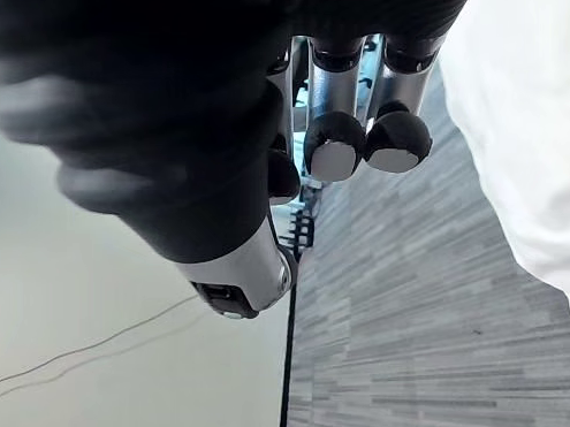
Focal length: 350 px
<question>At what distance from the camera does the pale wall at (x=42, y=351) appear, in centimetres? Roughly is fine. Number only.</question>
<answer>184</answer>
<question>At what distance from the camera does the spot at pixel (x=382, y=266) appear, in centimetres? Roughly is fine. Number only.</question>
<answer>148</answer>
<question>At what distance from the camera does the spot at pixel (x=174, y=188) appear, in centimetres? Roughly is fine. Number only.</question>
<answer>6</answer>
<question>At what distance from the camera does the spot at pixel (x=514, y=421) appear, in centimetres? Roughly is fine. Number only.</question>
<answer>80</answer>
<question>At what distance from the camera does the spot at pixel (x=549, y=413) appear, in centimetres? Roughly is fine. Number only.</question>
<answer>73</answer>
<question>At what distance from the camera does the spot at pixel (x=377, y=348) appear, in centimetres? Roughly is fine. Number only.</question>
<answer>140</answer>
